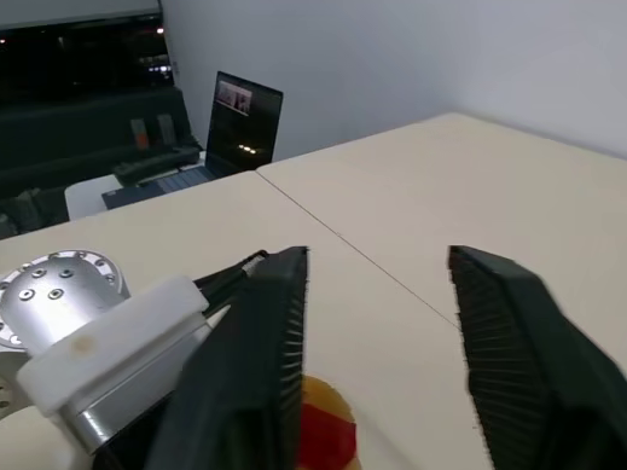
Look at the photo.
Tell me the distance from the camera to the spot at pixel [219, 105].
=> About 94.5 centimeters
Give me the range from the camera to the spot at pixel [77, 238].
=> About 57.1 centimeters
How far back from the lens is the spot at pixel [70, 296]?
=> About 19.3 centimeters
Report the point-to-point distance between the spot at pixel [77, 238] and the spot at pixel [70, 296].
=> About 42.0 centimeters
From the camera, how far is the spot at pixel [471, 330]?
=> About 8.6 centimeters
